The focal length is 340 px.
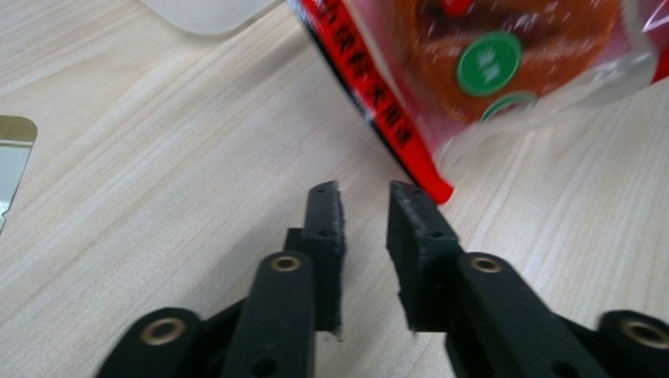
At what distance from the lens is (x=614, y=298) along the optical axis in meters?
0.138

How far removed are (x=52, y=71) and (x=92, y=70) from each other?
15mm

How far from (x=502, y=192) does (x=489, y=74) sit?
0.067 metres

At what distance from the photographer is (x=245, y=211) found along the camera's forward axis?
13.1cm

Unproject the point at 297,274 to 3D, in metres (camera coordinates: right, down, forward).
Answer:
(-0.007, 0.017, 0.068)

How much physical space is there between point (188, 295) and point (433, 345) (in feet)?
0.284

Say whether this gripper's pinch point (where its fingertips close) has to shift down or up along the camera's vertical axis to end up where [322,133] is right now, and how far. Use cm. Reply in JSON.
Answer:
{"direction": "up", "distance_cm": 3.2}

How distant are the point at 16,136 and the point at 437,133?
6.19 inches

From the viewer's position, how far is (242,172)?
0.450ft

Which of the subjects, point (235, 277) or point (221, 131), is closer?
point (235, 277)

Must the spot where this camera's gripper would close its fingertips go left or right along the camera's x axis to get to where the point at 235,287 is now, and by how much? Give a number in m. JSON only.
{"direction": "left", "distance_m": 0.044}

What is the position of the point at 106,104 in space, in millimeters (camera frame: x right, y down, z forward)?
(-94, -35, 141)

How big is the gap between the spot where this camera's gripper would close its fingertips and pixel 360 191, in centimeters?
2.9

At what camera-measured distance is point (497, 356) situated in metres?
0.052

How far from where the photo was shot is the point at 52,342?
0.105m

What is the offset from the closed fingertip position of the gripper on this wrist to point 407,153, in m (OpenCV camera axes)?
(0.015, -0.019, 0.001)

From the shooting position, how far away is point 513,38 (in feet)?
0.315

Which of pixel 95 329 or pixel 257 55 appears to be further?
pixel 257 55

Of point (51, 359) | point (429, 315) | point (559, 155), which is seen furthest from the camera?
point (559, 155)

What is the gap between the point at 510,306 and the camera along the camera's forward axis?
0.057 metres

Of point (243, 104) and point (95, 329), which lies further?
point (243, 104)

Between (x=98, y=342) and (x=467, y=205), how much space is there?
143mm

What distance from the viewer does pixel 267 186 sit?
13.6 cm

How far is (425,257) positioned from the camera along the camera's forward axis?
0.074 meters

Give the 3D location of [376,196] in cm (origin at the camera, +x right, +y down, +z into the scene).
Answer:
(1.7, 0.3, 14.2)

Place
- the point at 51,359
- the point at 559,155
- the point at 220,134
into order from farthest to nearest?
1. the point at 559,155
2. the point at 220,134
3. the point at 51,359

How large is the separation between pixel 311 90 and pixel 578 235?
134 mm
